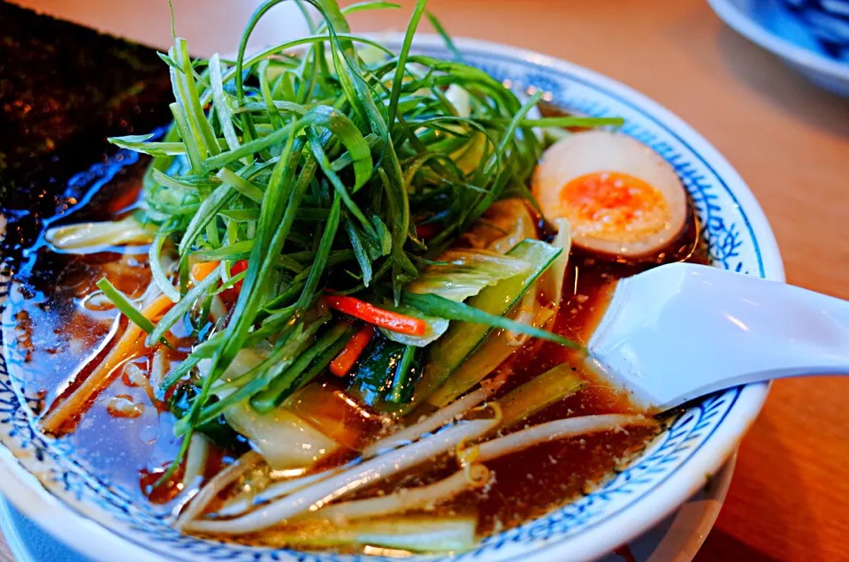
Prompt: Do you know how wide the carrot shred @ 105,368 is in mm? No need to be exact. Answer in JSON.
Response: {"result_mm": 5}

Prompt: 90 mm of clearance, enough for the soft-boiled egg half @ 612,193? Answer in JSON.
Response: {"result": true}

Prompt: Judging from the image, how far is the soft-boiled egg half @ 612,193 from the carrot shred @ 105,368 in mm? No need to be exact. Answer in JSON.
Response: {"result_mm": 160}

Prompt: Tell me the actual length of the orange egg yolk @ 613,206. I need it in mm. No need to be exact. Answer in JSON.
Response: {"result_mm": 34}

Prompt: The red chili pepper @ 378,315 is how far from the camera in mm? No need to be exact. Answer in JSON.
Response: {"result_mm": 202}

